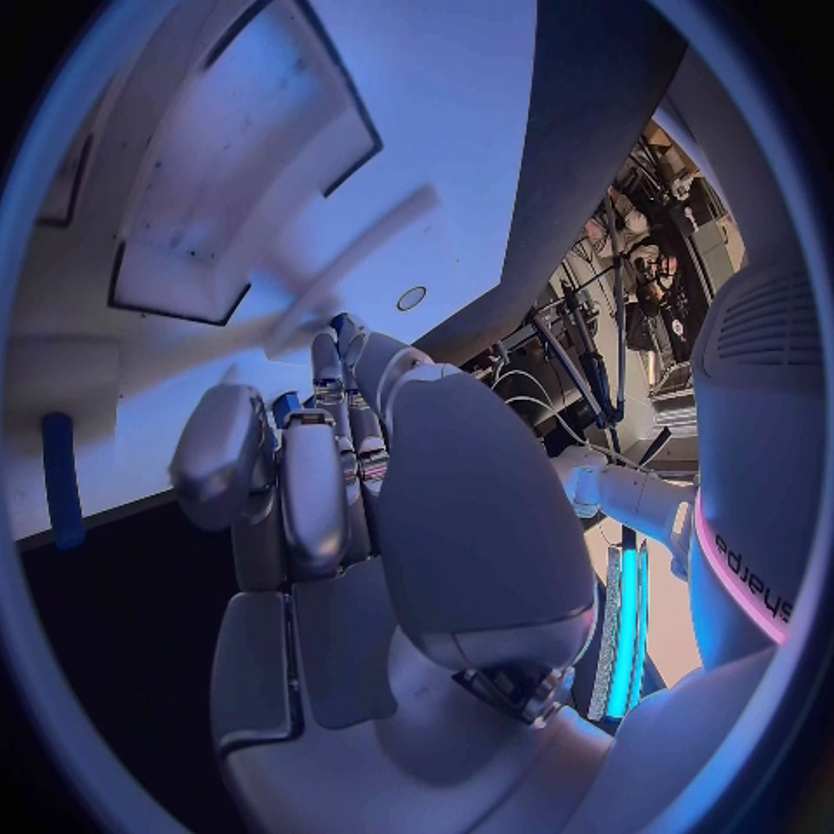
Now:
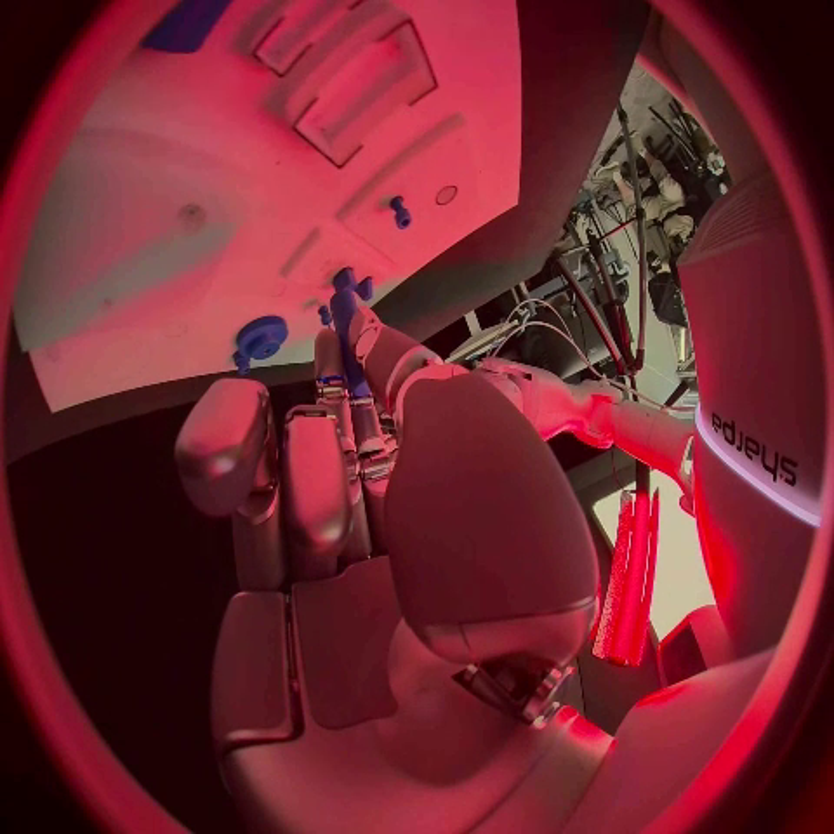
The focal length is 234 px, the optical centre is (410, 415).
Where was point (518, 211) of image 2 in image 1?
[499, 288]
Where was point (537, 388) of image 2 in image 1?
hidden
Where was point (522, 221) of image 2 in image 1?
[502, 296]
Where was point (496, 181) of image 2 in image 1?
[476, 266]
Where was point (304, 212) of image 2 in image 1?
[210, 359]
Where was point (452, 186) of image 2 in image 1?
[419, 287]
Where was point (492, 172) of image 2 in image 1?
[472, 258]
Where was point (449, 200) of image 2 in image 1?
[415, 303]
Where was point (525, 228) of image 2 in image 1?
[504, 301]
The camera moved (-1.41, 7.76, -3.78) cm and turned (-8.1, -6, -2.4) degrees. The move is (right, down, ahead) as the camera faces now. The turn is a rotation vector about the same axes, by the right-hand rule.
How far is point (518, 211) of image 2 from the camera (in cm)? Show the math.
Same point in image 1: (499, 288)
Lens distortion: too large to triangulate
Depth by eye ≈ 25.6 cm
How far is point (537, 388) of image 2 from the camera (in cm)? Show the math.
Same point in image 1: hidden, so can't triangulate
Depth by eye ≈ 35.3 cm
